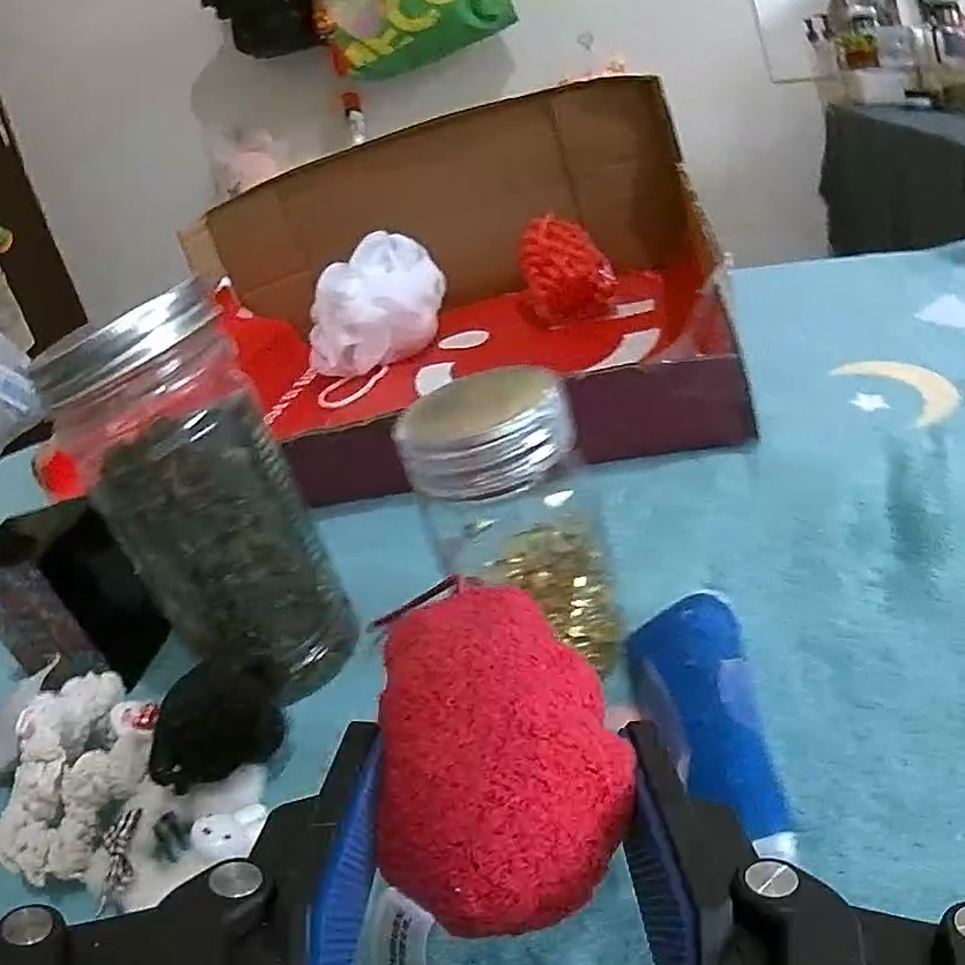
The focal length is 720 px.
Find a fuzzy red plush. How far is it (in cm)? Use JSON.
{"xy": [505, 780], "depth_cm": 9.7}
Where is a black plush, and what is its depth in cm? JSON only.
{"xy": [216, 722], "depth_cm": 17.2}
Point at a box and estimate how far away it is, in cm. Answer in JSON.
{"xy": [653, 378], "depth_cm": 23.7}
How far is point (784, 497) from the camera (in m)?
0.23
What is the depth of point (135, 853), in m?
0.16
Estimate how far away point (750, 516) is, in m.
0.22
